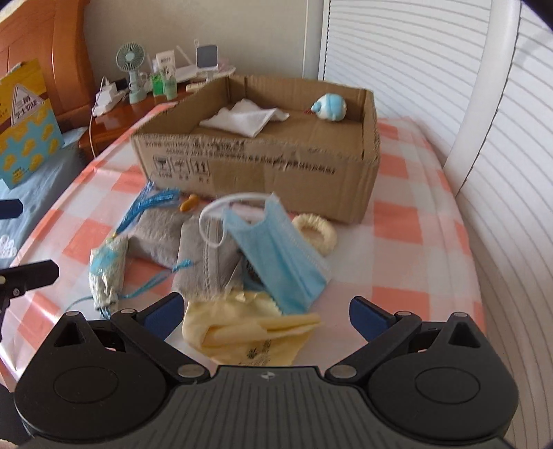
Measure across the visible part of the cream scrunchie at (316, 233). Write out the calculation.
True size ≈ 4.6 cm
Opposite edges: (300, 214), (334, 248)
Size in the image = √((334 - 300)² + (248 - 214)²) = 48 px
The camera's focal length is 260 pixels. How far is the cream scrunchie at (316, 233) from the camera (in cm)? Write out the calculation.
Depth = focal length · true size / size in the image = 260 · 4.6 / 48 = 24.9 cm
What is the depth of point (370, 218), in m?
0.255
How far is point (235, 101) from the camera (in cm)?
41.9
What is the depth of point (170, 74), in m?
0.593
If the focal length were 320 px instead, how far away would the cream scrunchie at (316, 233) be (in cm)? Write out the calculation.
Depth = focal length · true size / size in the image = 320 · 4.6 / 48 = 30.7 cm
